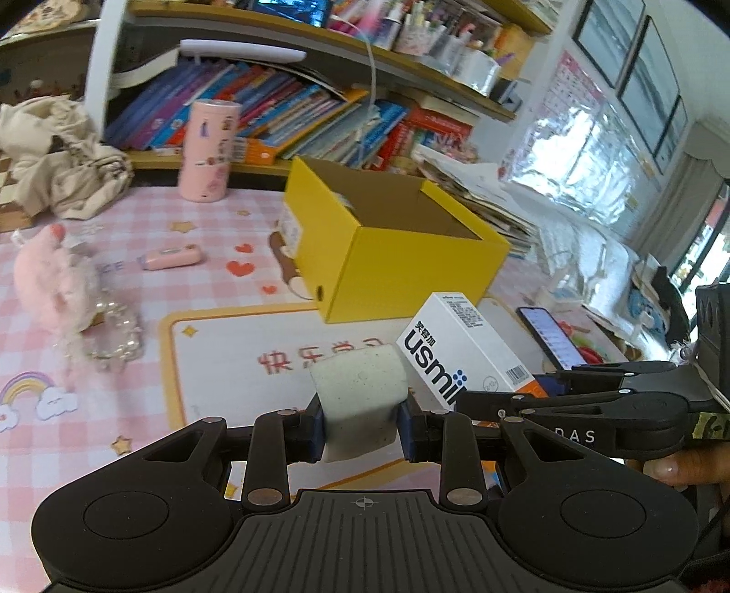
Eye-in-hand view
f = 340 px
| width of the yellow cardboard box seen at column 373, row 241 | 300 mm |
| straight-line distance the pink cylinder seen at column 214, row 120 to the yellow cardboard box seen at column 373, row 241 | 332 mm |
